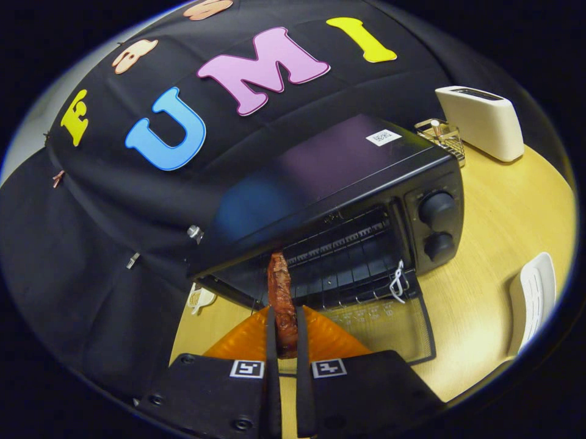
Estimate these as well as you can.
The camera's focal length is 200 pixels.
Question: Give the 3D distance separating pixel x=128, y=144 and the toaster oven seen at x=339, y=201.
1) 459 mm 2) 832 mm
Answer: 2

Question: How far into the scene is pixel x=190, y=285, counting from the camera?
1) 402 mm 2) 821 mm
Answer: 2

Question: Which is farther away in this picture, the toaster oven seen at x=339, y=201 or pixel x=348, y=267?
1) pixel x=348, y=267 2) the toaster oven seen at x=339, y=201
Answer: 1

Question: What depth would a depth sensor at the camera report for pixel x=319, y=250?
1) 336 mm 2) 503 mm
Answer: 1

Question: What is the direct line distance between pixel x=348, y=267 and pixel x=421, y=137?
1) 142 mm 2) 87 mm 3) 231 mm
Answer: 3

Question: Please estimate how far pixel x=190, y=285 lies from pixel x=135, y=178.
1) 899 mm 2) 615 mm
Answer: 2

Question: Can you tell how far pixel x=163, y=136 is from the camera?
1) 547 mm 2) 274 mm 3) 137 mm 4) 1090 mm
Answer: 1

